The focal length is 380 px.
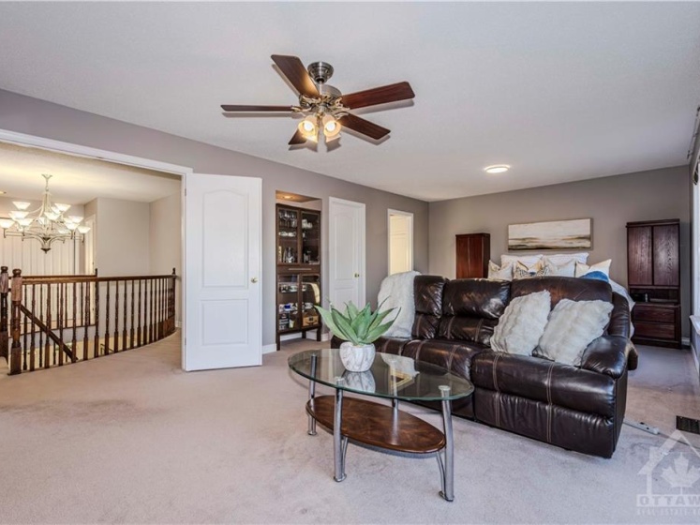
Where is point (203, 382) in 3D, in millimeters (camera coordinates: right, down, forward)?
(-1383, 1128, 3508)

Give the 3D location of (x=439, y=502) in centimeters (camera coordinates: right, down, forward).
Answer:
(41, 109, 171)

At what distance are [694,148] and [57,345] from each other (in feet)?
27.7

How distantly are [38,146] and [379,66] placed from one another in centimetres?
281

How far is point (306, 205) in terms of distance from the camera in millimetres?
5614

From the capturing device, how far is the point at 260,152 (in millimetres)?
4415

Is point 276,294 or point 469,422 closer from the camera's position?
point 469,422

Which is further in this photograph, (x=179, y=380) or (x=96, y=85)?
(x=179, y=380)

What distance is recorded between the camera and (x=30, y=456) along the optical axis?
211cm

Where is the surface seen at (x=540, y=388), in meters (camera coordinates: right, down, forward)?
(1.10, 0.73, 2.21)

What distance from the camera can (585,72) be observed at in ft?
8.66

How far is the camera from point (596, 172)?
5436mm

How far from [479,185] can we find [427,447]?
5.24m

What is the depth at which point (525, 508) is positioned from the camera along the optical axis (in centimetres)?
169

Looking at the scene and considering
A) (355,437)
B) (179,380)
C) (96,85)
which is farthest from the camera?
(179,380)

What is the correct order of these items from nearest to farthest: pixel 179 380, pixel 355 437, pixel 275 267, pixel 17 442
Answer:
1. pixel 355 437
2. pixel 17 442
3. pixel 179 380
4. pixel 275 267

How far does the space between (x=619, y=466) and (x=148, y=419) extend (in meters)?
2.93

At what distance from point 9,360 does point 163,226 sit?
3.63m

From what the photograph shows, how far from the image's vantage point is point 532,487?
1.84 meters

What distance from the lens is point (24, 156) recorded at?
4496mm

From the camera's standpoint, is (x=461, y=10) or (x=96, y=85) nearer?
(x=461, y=10)

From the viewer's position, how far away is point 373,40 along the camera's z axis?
2235mm

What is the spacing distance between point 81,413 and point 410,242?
5.80 m
